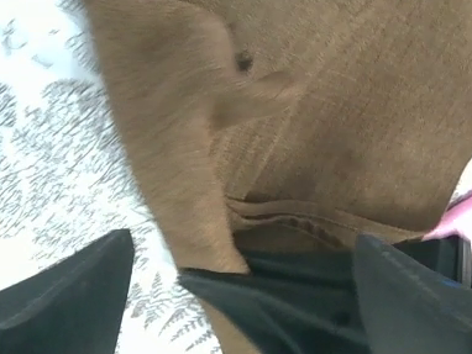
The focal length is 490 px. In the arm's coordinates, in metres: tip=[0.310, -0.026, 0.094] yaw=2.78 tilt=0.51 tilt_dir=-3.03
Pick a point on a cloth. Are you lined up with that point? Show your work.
Cloth: pixel (388, 14)
Where the gripper would land: (178, 151)
Gap right in the image ≈ 0.108 m
Gap up in the image ≈ 0.033 m
Image right, in the arm's axes = (cos(yaw), sin(yaw)) = (cos(2.78), sin(2.78)) = (-0.935, 0.354)
Image up, in the arm's axes = (-sin(yaw), cos(yaw)) = (-0.354, -0.935)
Move = gap right × image right + gap up × image up = 0.108 × (-0.935, 0.354) + 0.033 × (-0.354, -0.935) = (-0.113, 0.007) m
Goal = tip + move = (0.310, -0.026) + (-0.113, 0.007) = (0.197, -0.019) m
Distance to move = √((-0.113)² + 0.007²) = 0.113 m
Lined up (within 0.02 m)? 0.113 ≥ 0.02, so no
